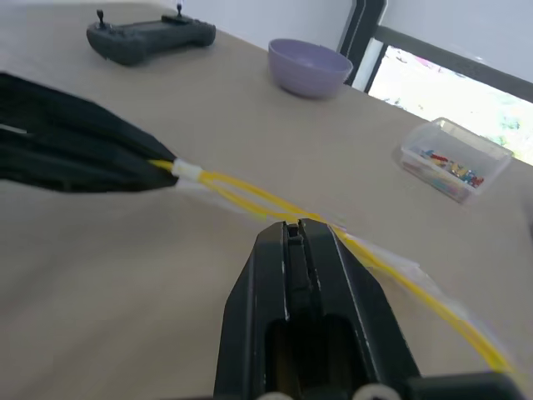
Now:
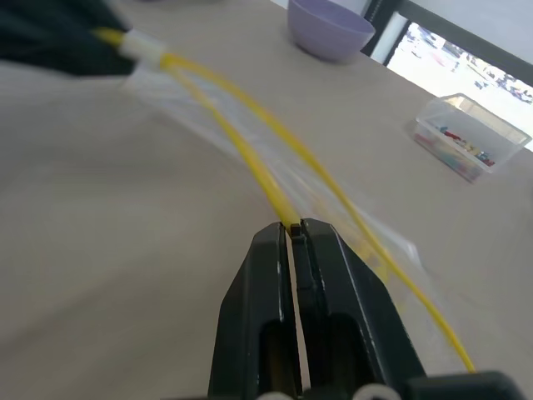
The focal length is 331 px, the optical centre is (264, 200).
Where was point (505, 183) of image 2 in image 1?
[495, 199]
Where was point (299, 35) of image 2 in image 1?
[281, 79]
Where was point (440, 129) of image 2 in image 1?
[427, 153]
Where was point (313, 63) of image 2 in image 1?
[297, 103]
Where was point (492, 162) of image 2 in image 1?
[481, 179]
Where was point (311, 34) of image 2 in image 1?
[292, 77]
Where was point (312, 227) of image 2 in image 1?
on the gripper
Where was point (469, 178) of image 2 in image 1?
[459, 200]
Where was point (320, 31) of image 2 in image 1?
[300, 74]
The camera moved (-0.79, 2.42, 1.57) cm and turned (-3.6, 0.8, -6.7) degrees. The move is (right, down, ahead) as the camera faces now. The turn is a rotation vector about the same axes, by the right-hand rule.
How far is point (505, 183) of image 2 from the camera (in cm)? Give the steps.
Same point in image 1: (495, 199)
Lens distortion: small
Without the rotation = (495, 199) rotated by (3.6, -0.8, 6.7) degrees = (488, 205)
Parallax in y = 205 - 183 = 22 px
Pixels from centre = 205 - 200 = 5 px
Depth = (focal length * move down - pixels from centre * move ahead) / parallax = (331 * 2.42 - 5 * 1.57) / 22 = (801.02 - 7.85) / 22 = 793.17 / 22 = 36.1 cm
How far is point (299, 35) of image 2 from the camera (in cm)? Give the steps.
Same point in image 1: (281, 79)
Lens distortion: small
Without the rotation = (281, 79) rotated by (3.6, -0.8, 6.7) degrees = (292, 58)
Parallax in y = 58 - 35 = 23 px
Pixels from centre = 58 - 200 = -142 px
Depth = (focal length * move down - pixels from centre * move ahead) / parallax = (331 * 2.42 - (-142) * 1.57) / 23 = (801.02 - (-222.94)) / 23 = 1023.96 / 23 = 44.5 cm
